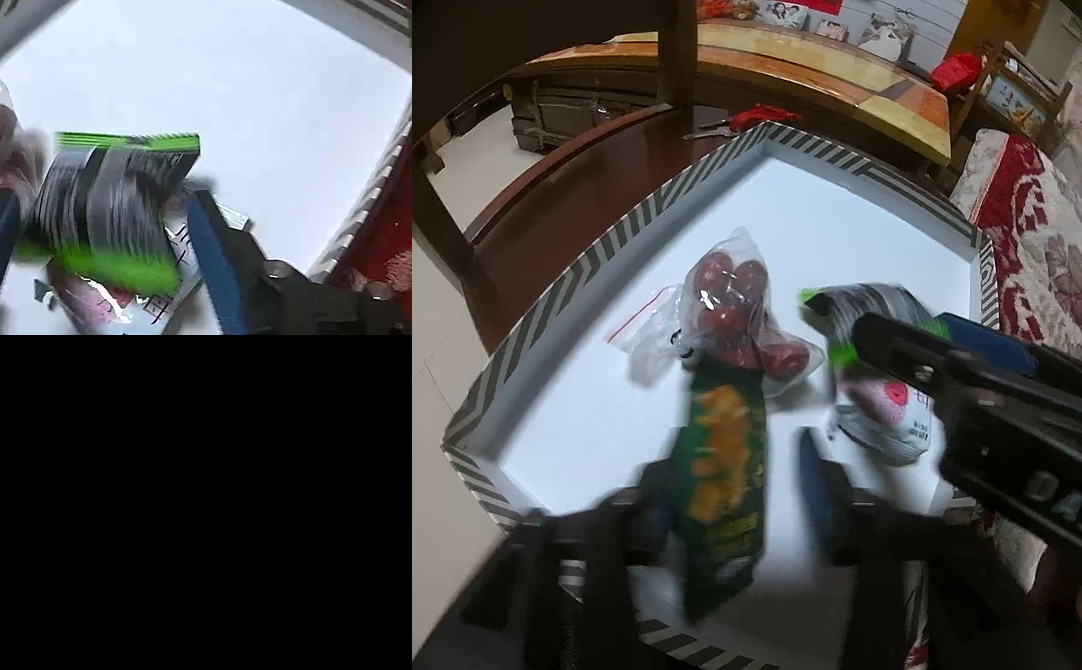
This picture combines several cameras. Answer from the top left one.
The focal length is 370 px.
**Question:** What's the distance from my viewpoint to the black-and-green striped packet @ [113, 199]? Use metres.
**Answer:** 0.121

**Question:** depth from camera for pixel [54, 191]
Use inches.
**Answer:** 5.0

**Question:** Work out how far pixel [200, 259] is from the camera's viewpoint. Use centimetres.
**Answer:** 11.2

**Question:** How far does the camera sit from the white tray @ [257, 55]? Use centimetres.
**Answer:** 19.3

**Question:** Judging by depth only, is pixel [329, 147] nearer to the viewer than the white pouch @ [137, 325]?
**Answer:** no

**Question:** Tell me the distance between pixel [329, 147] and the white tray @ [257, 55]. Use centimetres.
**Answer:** 6.3

